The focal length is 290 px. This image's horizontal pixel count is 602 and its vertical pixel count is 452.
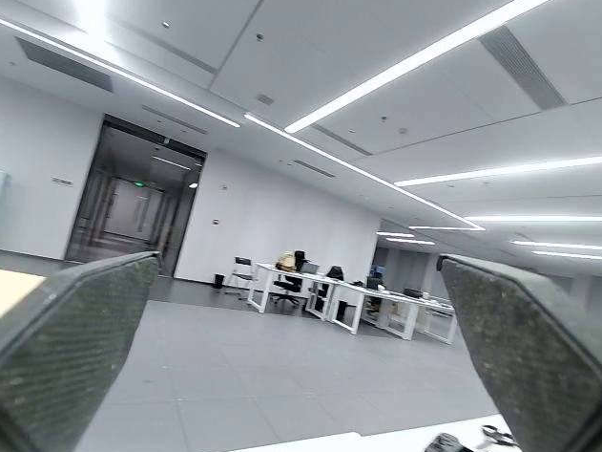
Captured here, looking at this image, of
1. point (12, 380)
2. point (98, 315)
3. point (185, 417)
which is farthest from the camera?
point (185, 417)

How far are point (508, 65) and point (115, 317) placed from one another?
303.7 centimetres

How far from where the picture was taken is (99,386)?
0.254ft

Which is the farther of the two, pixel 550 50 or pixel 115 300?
pixel 550 50

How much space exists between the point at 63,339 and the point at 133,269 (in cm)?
2.5

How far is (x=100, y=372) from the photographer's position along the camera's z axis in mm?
77

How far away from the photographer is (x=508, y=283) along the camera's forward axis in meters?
0.074

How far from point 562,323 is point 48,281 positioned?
0.119 metres

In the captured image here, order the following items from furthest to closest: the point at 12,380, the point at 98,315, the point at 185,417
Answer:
the point at 185,417 → the point at 98,315 → the point at 12,380

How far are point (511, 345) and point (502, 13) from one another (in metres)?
2.552

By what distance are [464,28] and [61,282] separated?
2669mm

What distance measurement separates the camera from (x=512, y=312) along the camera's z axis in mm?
72

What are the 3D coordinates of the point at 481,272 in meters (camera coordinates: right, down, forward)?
(0.051, 0.013, 0.081)

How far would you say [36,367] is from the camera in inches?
2.33

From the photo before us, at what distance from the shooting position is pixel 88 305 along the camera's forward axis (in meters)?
0.072

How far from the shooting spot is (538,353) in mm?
66

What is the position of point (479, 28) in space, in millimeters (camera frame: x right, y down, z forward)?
(1184, -1307, 1989)

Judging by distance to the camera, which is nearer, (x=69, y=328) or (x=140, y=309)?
(x=69, y=328)

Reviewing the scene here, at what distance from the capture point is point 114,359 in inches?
3.22

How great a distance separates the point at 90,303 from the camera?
2.84 inches

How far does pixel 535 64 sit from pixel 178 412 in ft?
11.152

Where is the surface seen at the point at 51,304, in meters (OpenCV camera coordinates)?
(-0.056, 0.017, 0.063)

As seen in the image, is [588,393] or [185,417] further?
[185,417]
